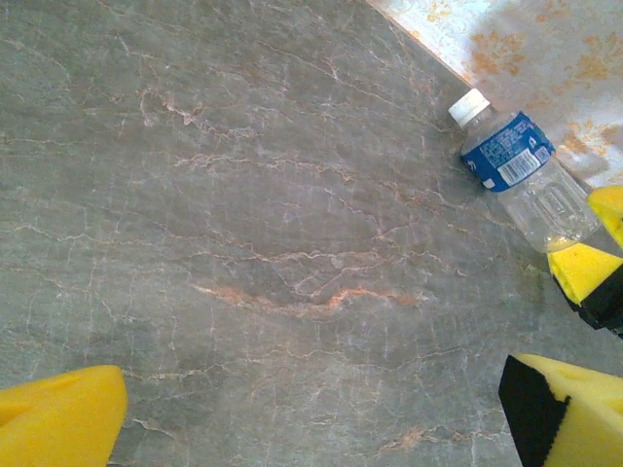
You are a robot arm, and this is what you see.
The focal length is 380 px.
jaw tips to the bottle forward along the gripper's axis: 26 cm
gripper lateral delta to the bottle: right by 17 cm
